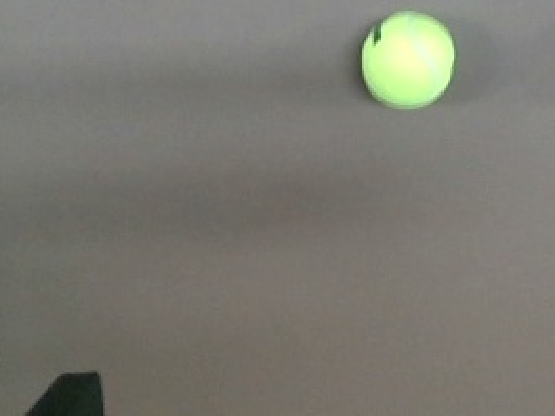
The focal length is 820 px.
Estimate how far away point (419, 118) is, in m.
0.630
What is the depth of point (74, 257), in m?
0.648
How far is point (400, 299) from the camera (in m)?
0.653
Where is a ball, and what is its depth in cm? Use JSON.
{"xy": [408, 47], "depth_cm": 55.9}
